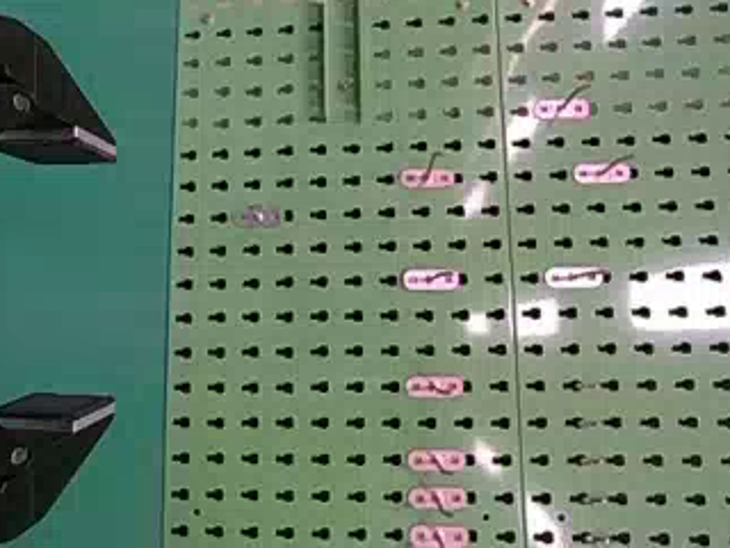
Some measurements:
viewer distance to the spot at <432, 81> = 787 millimetres.
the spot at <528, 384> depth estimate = 762 millimetres.
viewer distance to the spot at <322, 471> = 712 millimetres.
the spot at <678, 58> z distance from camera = 793 millimetres.
